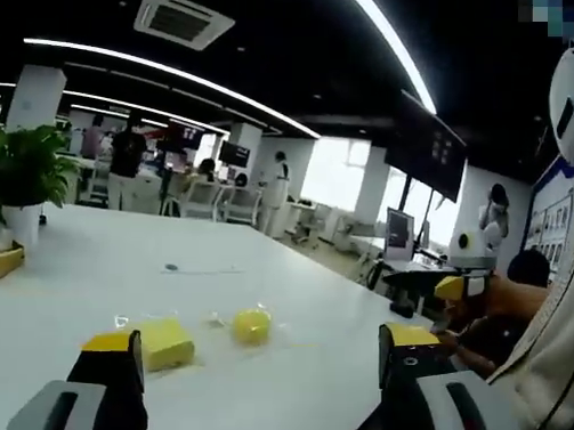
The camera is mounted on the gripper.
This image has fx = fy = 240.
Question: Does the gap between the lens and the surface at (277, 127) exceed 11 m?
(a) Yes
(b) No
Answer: b

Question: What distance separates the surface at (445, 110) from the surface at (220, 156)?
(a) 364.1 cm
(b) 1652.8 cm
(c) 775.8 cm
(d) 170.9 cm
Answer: a

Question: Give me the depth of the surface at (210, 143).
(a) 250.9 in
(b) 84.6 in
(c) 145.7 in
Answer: a

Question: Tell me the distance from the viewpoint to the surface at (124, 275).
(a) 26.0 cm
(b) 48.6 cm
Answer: b

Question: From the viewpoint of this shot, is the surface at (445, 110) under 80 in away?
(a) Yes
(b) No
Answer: b

